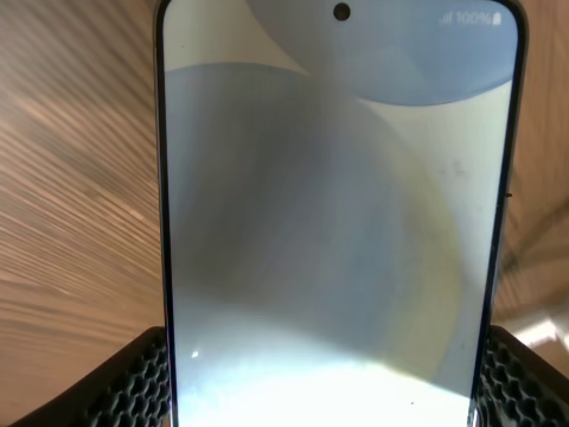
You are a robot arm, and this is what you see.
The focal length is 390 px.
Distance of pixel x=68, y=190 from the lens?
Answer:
7.3 in
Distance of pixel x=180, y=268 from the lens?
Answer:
3.4 in
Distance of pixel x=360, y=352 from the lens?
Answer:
3.4 in
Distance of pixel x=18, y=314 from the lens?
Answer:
9.8 in
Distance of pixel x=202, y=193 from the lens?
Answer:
3.2 in
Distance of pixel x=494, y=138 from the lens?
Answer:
2.9 in
